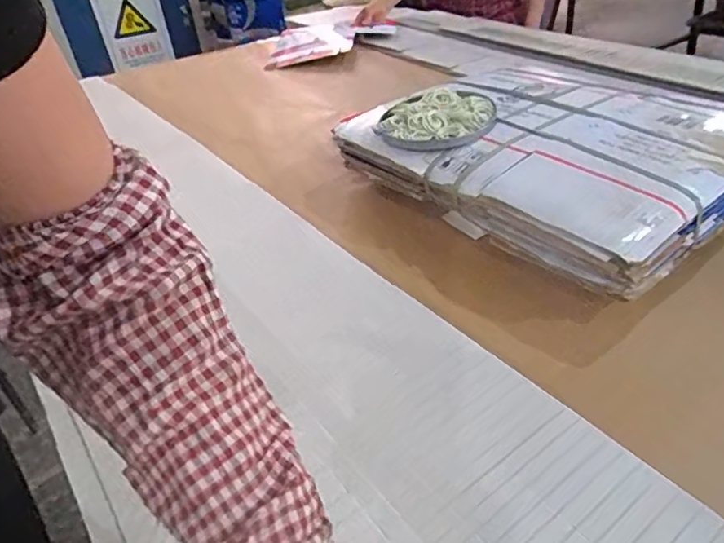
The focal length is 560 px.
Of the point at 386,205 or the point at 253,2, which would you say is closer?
the point at 386,205

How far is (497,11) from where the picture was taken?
1815mm

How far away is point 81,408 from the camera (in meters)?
0.320

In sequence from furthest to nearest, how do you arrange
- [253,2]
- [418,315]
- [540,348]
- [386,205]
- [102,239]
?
[253,2] → [386,205] → [418,315] → [540,348] → [102,239]

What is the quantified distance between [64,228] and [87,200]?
1.7 cm

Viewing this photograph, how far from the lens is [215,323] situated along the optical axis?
326 mm

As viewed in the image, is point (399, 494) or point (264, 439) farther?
point (399, 494)

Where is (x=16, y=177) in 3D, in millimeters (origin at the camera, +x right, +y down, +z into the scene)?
(-158, -43, 273)

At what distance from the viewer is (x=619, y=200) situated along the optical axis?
0.598 meters

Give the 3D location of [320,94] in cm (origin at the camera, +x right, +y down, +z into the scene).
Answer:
(-9.9, -42.4, 135.6)

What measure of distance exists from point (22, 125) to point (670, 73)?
1.207m

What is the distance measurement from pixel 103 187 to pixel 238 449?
0.494 ft

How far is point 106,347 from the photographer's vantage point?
0.979 feet

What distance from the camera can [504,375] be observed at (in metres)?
0.543

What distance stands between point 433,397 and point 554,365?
5.34 inches

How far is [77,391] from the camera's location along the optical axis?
0.319 metres

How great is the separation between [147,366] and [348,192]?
2.166 ft

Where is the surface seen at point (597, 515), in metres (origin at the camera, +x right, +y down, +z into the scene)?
(0.179, 0.186, 0.414)

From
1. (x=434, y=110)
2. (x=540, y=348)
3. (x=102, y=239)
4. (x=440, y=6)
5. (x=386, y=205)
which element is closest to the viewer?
(x=102, y=239)

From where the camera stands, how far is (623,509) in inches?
16.25

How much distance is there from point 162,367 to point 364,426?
10.07 inches

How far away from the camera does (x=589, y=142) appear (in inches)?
27.80

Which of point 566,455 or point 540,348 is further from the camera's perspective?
point 540,348
